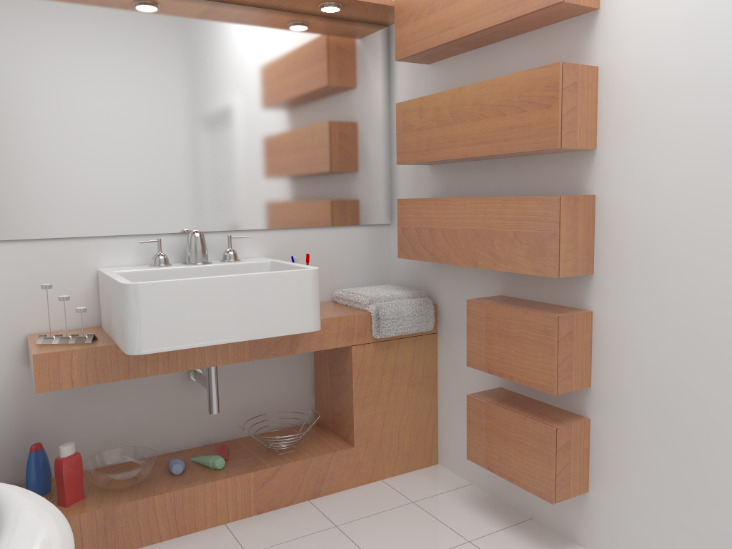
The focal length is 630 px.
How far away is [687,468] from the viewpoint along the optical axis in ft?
5.73

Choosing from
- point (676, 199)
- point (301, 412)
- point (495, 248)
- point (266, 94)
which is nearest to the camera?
point (676, 199)

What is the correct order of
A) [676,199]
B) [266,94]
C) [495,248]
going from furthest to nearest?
[266,94] → [495,248] → [676,199]

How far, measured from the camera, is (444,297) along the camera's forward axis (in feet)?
8.68

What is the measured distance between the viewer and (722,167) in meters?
1.60

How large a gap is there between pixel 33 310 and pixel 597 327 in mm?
1911

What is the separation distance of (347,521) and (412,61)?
179 cm

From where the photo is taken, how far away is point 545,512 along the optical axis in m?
2.23

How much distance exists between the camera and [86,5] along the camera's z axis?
2.23 meters

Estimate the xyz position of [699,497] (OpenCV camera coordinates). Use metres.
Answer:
(0.91, 0.61, 1.72)

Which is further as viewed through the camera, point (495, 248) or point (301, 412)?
point (301, 412)

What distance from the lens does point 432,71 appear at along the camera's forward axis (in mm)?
2594

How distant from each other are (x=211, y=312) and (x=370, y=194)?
1124 mm

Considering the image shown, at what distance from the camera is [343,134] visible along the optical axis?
2.78 m

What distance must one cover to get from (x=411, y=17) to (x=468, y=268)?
986 mm

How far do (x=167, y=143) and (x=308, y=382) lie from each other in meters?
1.17

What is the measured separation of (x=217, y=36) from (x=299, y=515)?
185 cm

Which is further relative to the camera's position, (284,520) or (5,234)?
(284,520)

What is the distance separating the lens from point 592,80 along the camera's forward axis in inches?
74.5

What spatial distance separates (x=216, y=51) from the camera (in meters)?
2.47

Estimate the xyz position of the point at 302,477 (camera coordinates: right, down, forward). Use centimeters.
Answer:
(-25, 78, 243)

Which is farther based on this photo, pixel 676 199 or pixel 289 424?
pixel 289 424

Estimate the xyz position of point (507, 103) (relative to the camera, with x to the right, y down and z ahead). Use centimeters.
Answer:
(45, -54, 201)
